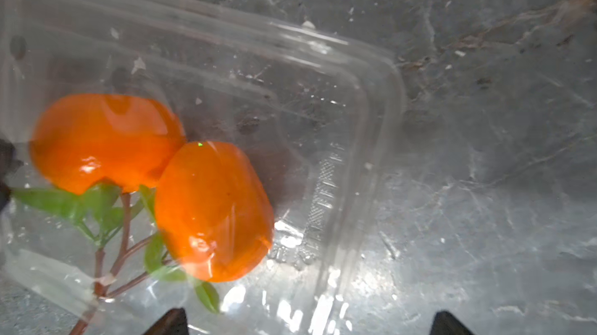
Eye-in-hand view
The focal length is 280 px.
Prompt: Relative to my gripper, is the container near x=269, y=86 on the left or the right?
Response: left

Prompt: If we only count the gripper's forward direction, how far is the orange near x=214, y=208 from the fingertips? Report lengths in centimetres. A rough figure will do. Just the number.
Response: 4

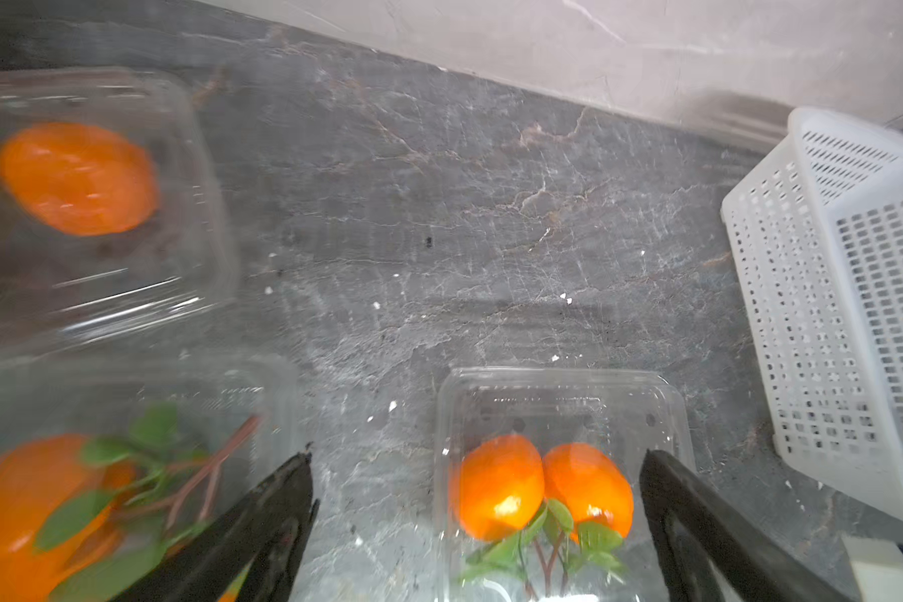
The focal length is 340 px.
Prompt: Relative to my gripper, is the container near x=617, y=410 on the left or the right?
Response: right

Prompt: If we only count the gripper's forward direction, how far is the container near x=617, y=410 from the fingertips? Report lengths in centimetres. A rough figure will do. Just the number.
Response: 16

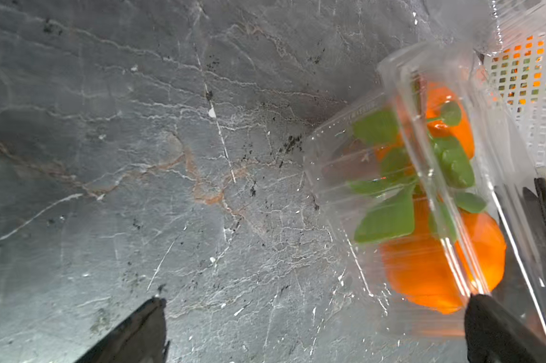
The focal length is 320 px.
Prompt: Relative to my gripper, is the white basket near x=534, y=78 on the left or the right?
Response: right

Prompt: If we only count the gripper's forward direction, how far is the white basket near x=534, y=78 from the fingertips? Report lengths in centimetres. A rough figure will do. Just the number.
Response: 33

